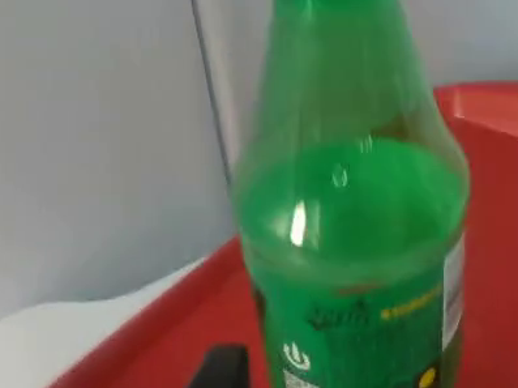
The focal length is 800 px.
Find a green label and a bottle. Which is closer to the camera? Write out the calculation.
Green label: at (354, 353), depth ≈ 20.8 cm
Bottle: at (351, 183), depth ≈ 18.6 cm
Compare the depths: 18.6 < 20.8
Closer: bottle
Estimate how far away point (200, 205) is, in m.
0.472
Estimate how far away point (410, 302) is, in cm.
20.0
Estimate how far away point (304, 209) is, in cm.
18.9
